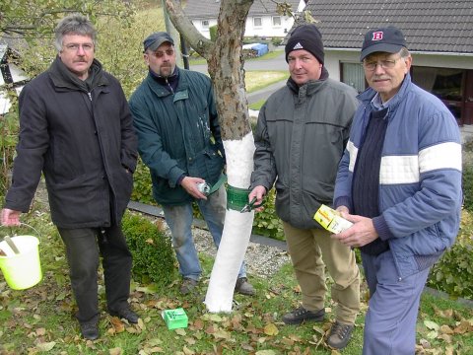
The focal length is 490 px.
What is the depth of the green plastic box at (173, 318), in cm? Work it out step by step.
Edges: (162, 318), (188, 318)
Real size ≈ 20.5 cm
Size in pixels = 188 − 162 = 26 px
Depth = focal length × real size / size in pixels = 490 × 20.5 / 26 = 386.3 cm
